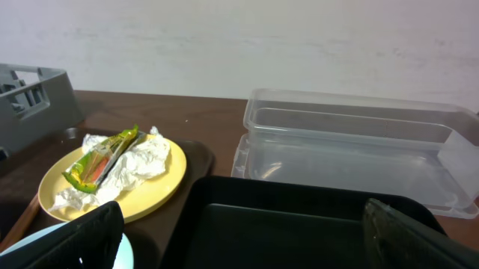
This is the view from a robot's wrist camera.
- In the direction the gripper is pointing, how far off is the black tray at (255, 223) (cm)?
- I'd say 14.9 centimeters.
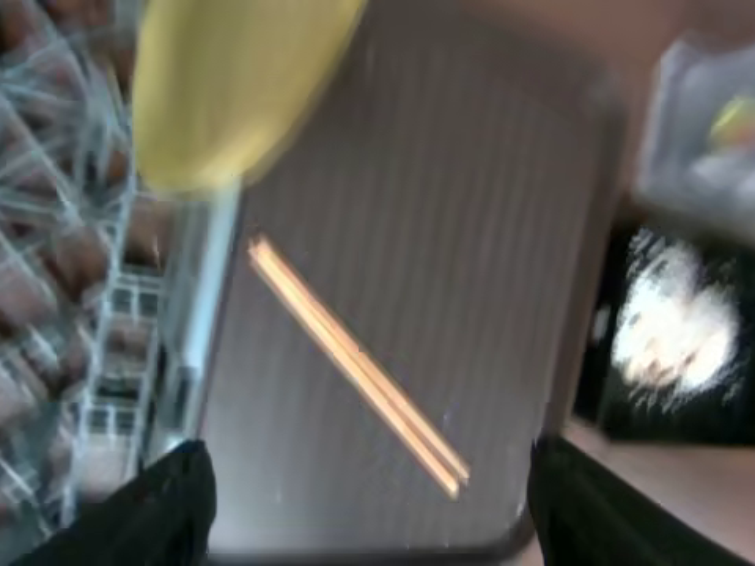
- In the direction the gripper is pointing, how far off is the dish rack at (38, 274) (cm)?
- I'd say 16.5 centimeters.
